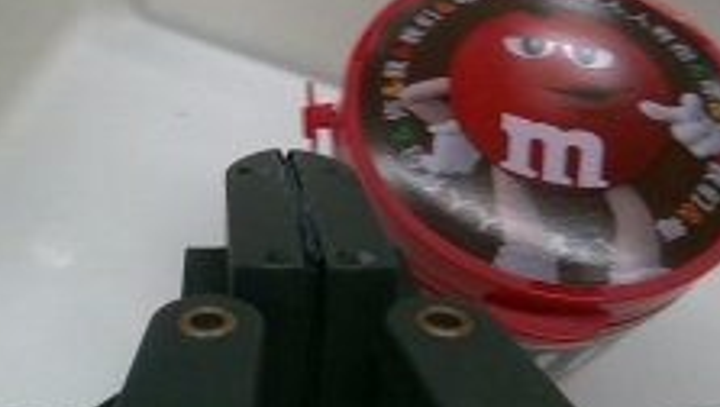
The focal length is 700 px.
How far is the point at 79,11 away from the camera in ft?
0.67

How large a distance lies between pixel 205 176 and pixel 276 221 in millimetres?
107

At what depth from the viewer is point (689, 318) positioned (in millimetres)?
181

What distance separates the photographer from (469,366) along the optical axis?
6.8 centimetres

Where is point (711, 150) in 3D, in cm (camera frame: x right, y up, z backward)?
(5.1, 0.8, -11.2)

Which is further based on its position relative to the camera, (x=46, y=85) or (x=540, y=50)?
(x=46, y=85)

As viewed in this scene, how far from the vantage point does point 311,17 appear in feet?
0.63

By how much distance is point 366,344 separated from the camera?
8.0cm

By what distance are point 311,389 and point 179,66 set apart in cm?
14.6

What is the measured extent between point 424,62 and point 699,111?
41 millimetres

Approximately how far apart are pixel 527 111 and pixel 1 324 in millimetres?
132

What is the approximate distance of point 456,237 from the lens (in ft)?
0.34

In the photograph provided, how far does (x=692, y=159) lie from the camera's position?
11.1cm

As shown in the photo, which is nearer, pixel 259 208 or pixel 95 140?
pixel 259 208

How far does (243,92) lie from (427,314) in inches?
5.54

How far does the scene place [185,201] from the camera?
184 millimetres

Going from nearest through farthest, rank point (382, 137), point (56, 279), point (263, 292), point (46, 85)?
point (263, 292), point (382, 137), point (56, 279), point (46, 85)

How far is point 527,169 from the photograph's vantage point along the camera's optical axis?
0.349 ft

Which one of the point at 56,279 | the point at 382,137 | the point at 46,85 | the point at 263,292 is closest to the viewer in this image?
the point at 263,292

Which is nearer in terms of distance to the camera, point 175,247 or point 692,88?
point 692,88

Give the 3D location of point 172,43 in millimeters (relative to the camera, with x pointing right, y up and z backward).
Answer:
(-58, 49, -209)

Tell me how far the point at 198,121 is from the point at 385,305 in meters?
0.13

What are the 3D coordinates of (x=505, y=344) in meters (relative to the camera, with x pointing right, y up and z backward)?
(0.014, -0.014, -0.072)
